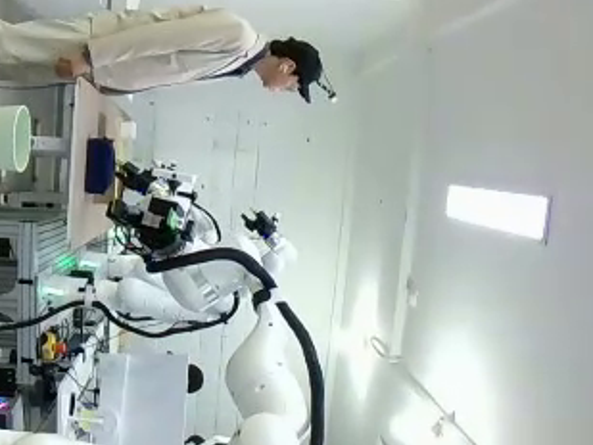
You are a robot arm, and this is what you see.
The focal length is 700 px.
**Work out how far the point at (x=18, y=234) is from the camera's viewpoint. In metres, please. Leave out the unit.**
2.30

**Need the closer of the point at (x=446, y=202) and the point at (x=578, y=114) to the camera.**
point at (x=578, y=114)

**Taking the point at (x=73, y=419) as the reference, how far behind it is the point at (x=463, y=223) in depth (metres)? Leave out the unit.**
0.94

